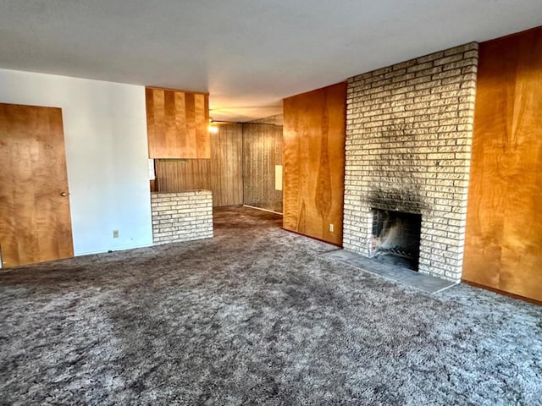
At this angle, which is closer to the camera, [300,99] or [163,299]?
[163,299]

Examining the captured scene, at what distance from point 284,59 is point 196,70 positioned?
1270mm

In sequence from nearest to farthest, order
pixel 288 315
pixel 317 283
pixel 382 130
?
pixel 288 315
pixel 317 283
pixel 382 130

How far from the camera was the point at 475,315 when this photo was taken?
2893mm

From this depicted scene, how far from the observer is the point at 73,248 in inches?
186

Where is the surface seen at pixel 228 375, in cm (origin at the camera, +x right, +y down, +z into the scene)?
(-29, 116, 208)

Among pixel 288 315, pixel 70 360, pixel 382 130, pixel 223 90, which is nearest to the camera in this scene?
pixel 70 360

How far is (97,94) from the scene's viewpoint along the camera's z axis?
4.74 metres

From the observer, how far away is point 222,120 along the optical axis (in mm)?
9156

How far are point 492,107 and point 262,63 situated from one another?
104 inches

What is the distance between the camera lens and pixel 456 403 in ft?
6.03

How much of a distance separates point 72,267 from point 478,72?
5.58m

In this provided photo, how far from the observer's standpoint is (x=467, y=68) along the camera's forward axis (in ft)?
11.1

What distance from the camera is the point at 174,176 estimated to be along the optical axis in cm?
870

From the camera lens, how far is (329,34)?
303cm

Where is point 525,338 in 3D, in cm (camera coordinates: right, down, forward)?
(206, 110, 251)

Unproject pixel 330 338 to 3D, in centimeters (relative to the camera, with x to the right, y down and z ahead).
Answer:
(48, 110, 251)

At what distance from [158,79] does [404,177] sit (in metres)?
3.86

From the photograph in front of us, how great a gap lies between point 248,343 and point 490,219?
9.50 ft

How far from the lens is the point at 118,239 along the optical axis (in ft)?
16.8

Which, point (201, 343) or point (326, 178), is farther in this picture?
point (326, 178)

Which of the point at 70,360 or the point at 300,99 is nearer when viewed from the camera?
the point at 70,360

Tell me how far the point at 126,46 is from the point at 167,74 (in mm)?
1162
